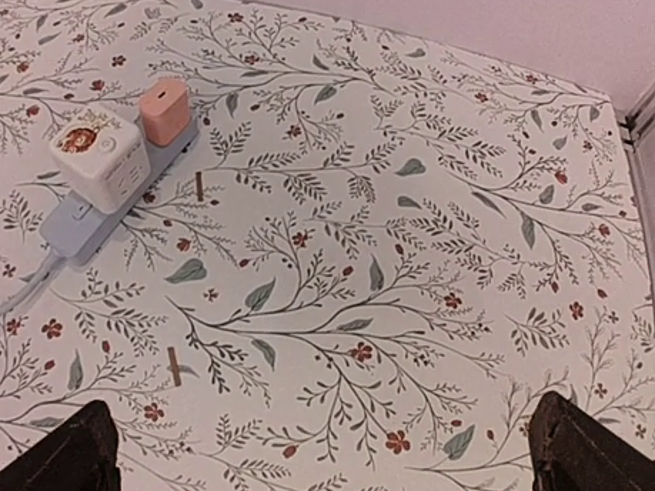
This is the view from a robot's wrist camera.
Sideways move to line up with the strip at pixel column 80, row 224, please. In centimetres, please.
left: 18.8
camera to the strip at pixel column 80, row 224 distance pls
In centimetres, please.
35.5
